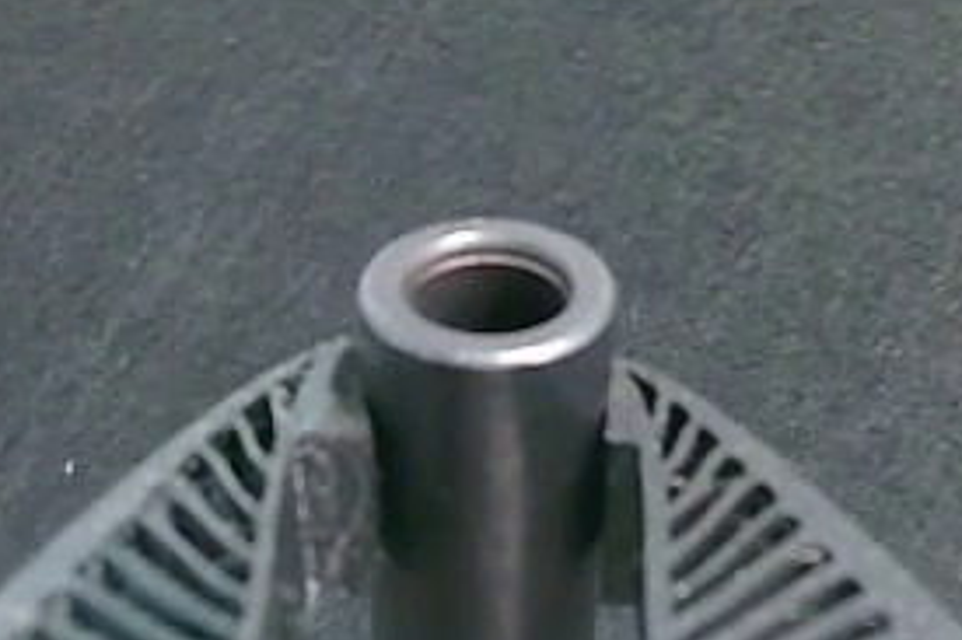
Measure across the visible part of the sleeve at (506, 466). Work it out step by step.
True span ≈ 1.7 cm
Endpoints: (383, 466), (606, 466)
Apparent span = 606 − 383 = 223 px
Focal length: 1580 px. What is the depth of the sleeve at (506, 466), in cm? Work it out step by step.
Depth = focal length × true span ÷ apparent span = 1580 × 1.7 ÷ 223 = 12.0 cm
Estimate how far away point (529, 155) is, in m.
0.293
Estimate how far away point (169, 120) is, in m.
0.317
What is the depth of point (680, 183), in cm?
28.2
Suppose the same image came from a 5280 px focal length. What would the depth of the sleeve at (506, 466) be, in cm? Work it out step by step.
Depth = focal length × true span ÷ apparent span = 5280 × 1.7 ÷ 223 = 40.3 cm
